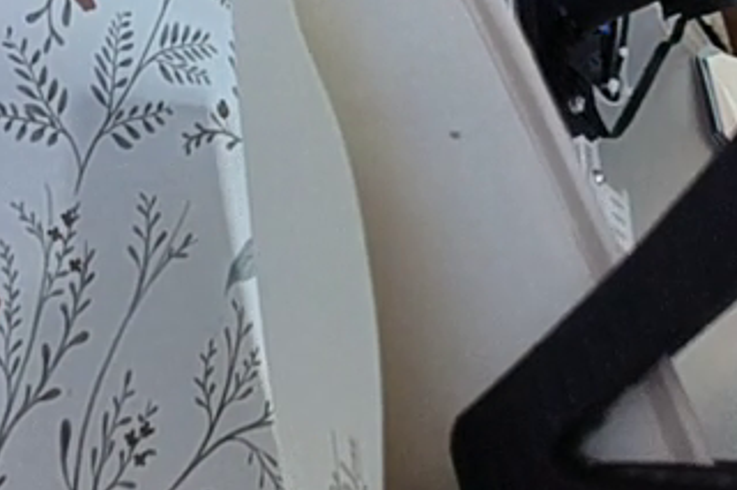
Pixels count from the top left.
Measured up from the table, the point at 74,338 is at 0.000 m.
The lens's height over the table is 0.187 m.
